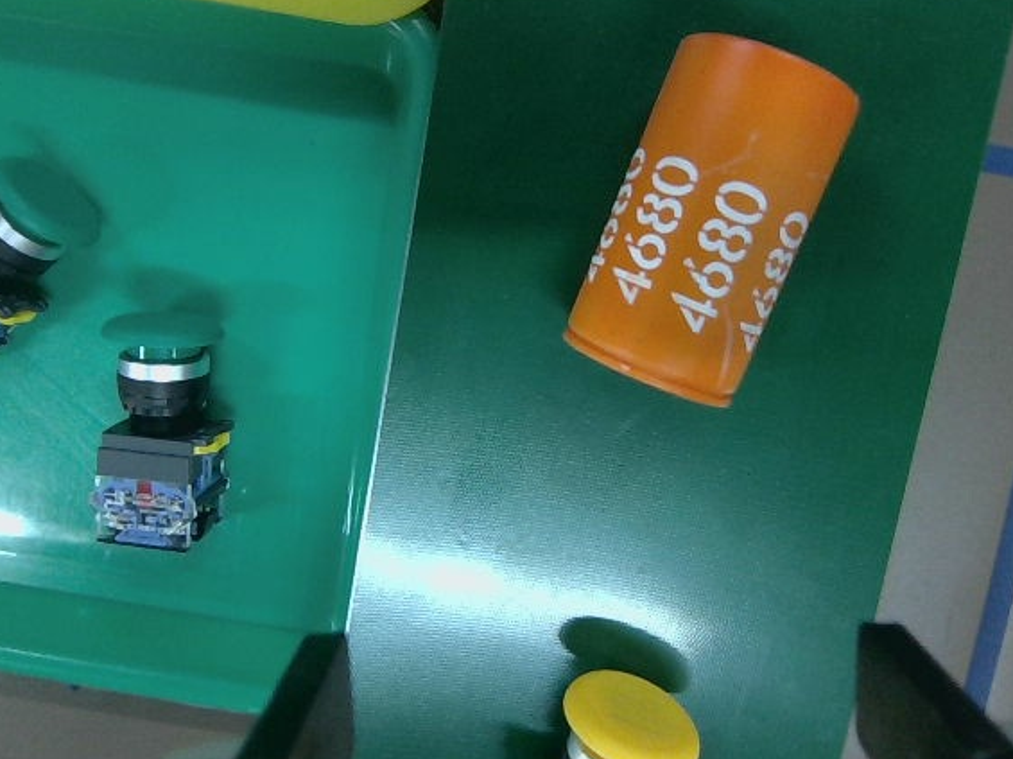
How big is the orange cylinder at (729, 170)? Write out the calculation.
Physical span ≈ 7.6 cm
Edges: (640, 378), (781, 50)
Apparent span = √((781 - 640)² + (378 - 50)²) = 357 px
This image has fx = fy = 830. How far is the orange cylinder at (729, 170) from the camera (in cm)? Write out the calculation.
Depth = focal length · physical span / apparent span = 830 · 7.6 / 357 = 17.7 cm
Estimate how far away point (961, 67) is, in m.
0.217
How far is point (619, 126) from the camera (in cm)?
22.4
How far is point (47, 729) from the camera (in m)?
0.329
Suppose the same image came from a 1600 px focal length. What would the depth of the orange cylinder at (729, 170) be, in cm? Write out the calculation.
Depth = focal length · physical span / apparent span = 1600 · 7.6 / 357 = 34.1 cm
